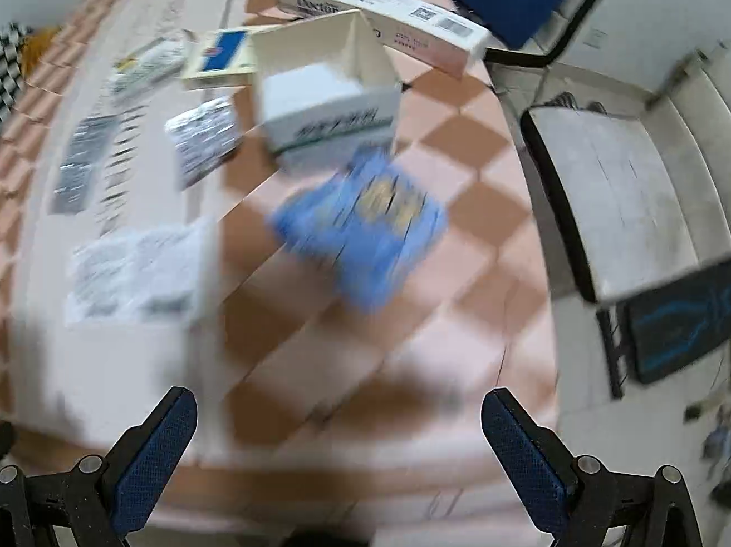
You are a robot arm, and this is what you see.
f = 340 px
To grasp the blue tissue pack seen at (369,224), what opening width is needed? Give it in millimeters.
About 79 mm

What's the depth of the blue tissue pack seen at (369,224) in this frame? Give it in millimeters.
About 209 mm

